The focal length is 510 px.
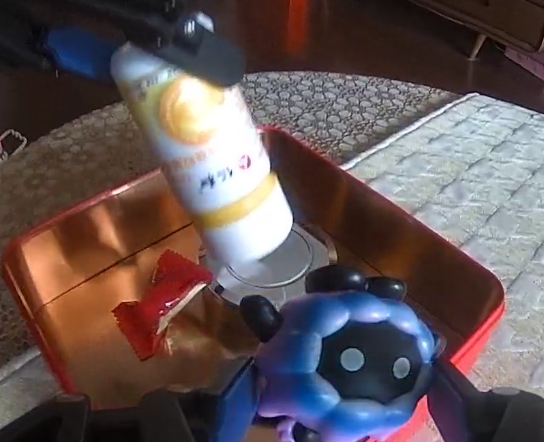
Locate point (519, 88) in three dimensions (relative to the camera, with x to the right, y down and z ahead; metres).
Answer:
(0.857, -0.482, 1.600)

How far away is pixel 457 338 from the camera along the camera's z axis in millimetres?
252

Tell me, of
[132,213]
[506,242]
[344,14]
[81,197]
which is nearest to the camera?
[132,213]

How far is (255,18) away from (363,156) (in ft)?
5.73

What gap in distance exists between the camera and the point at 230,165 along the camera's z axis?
0.20m

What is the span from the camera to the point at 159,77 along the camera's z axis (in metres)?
0.18

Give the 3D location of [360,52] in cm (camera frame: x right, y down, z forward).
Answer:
(30.3, -60.6, 172.7)

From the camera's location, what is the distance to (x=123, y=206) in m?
0.27

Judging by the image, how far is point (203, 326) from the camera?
0.27 m

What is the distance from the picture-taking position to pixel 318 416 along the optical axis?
0.371ft

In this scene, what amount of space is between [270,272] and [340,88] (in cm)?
28.9

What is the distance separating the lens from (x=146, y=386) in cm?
24.1

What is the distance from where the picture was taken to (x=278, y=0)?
212.1 cm

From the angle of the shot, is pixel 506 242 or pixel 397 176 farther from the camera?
pixel 397 176

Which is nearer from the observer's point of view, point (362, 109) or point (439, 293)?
point (439, 293)

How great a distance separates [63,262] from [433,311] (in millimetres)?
204

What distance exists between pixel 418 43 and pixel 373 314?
1907 millimetres

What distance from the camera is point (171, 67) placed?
17.5 cm

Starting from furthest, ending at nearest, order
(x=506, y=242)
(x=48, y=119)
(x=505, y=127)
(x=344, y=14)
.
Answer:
(x=344, y=14) > (x=48, y=119) > (x=505, y=127) > (x=506, y=242)

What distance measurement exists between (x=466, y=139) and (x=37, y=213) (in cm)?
35.8

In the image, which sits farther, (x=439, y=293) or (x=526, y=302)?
(x=526, y=302)

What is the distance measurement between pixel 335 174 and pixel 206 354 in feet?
0.40

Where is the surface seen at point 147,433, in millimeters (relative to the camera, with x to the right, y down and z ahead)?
(-22, 35, 78)
